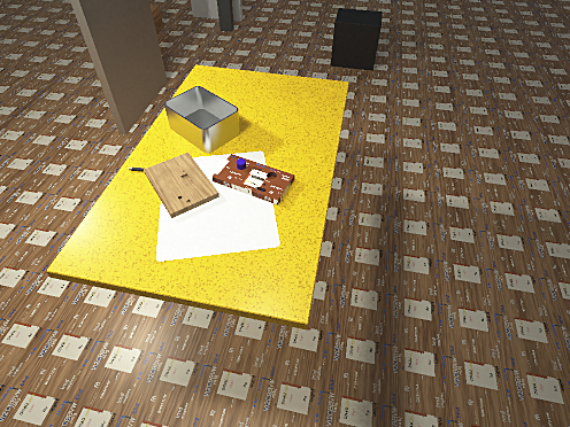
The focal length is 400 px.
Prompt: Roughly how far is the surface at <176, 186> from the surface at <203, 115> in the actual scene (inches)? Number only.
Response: 13.2

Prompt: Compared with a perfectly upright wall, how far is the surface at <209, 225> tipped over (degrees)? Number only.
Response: 90

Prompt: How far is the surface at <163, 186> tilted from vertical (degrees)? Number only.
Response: 89

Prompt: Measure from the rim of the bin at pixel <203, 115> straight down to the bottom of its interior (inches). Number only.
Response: 3.3

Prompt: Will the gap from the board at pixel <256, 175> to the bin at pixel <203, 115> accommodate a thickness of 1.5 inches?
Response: Yes

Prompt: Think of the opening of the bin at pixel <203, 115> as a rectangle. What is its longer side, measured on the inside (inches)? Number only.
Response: 7.5

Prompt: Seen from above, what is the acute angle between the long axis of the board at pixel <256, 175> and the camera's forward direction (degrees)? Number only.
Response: 65

